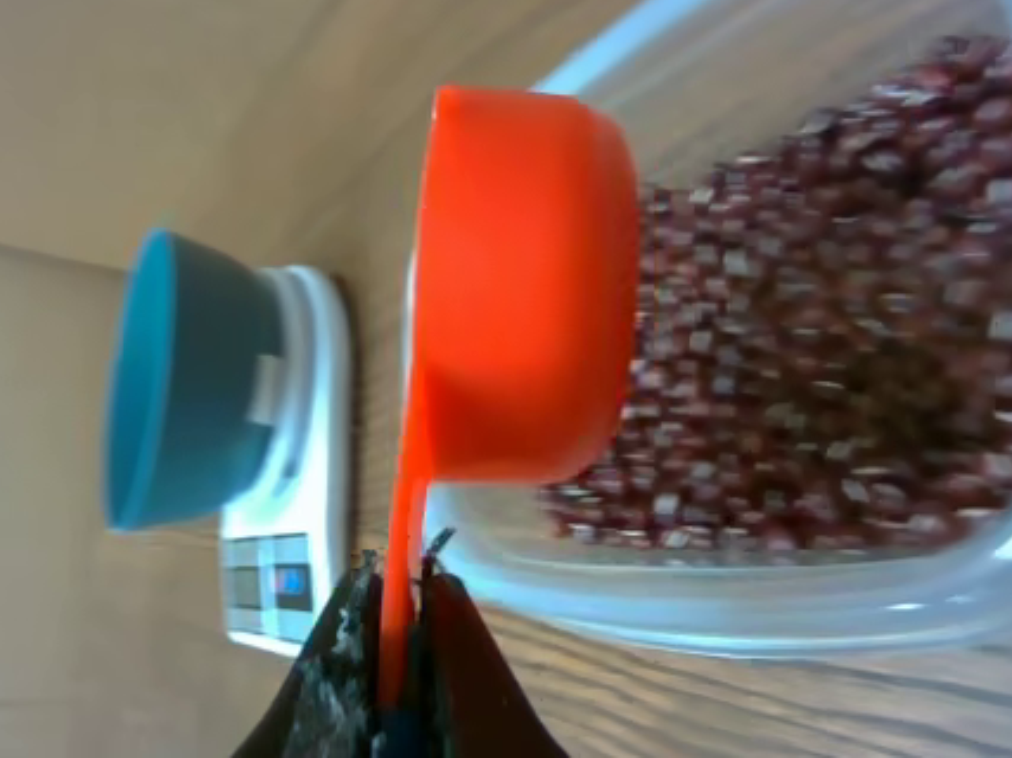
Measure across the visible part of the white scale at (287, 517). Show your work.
Actual span ≈ 20.7 cm
Edge pixels: (282, 652), (288, 268)
Span in pixels = √((288 - 282)² + (652 - 268)²) = 384 px
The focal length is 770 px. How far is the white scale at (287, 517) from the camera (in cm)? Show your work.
Depth = focal length · actual span / span in pixels = 770 · 20.7 / 384 = 41.5 cm
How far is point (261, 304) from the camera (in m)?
0.402
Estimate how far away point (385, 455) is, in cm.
37.5
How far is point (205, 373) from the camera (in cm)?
36.3
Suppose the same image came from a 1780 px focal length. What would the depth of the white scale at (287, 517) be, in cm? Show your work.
Depth = focal length · actual span / span in pixels = 1780 · 20.7 / 384 = 96.0 cm
